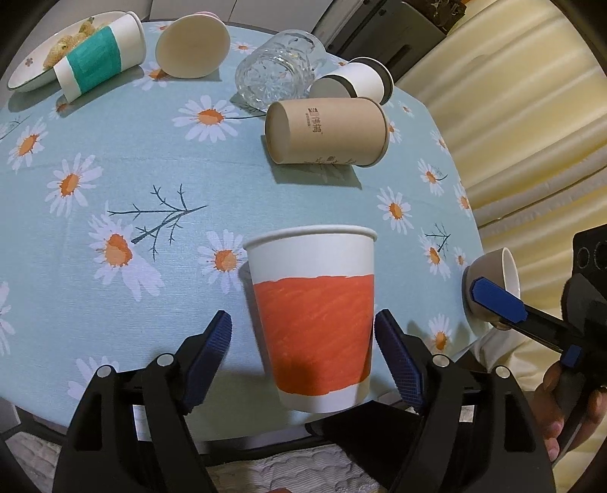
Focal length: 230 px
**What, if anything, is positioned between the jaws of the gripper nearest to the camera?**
A white paper cup with an orange-red band is positioned between the jaws, although it is not clear whether they are touching it.

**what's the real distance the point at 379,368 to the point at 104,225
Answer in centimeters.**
~23.8 cm

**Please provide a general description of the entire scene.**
A table covered with a light blue, daisy-patterned cloth holds several paper cups, many of them lying on their sides, along with a clear glass vessel and a white dish containing some food. A dark gripper extends into view from the bottom, with its jaws on either side of an upright cup. Pale yellow curtains hang on the right, where a person's hand and another dark device with a blue tip are also visible.

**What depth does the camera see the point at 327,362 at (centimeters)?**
It's roughly 9.7 cm from the lens.

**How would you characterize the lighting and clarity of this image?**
The scene is adequately lit and the main objects are clearly discernible, although the image is slightly soft.

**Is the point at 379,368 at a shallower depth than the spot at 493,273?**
Yes

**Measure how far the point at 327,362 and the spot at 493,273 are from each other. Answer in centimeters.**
That's roughly 25.7 cm.

